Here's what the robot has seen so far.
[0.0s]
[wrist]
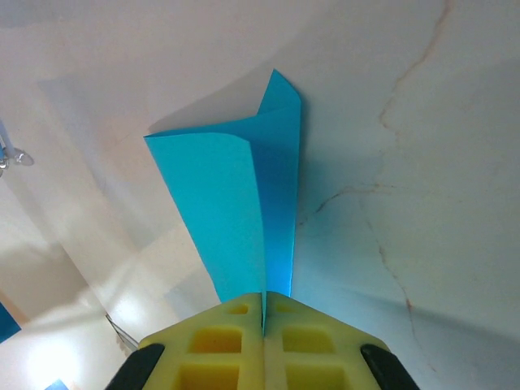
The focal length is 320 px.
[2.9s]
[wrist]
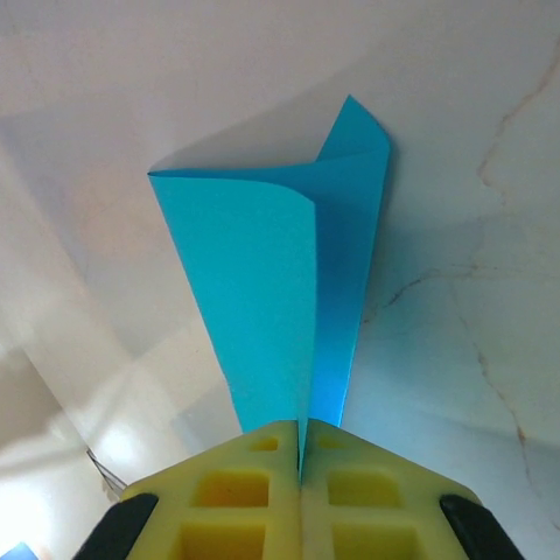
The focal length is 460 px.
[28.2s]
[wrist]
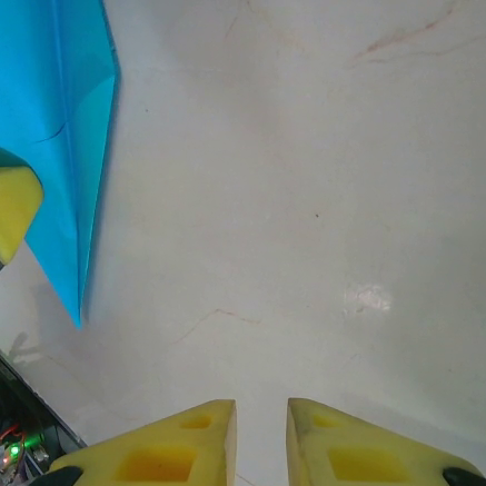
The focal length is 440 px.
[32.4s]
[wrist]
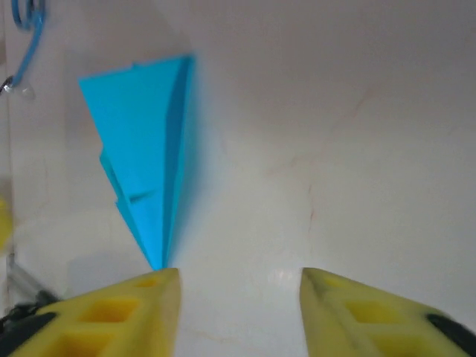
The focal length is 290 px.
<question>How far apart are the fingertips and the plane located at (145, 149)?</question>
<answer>Close to 6.5 inches.</answer>
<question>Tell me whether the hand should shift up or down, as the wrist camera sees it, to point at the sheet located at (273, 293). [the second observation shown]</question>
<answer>Shift up.</answer>
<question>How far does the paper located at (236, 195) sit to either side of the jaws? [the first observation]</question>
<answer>Around 0.4 inches left.</answer>
